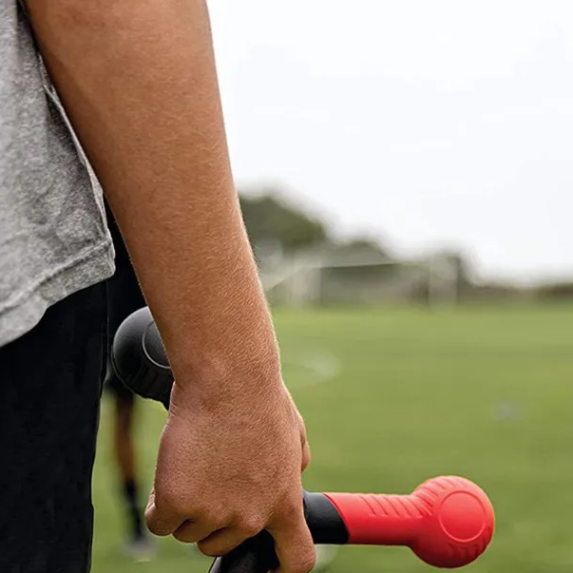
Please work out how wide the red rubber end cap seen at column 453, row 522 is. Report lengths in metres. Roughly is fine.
0.07 m
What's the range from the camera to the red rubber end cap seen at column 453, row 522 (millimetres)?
1608 mm
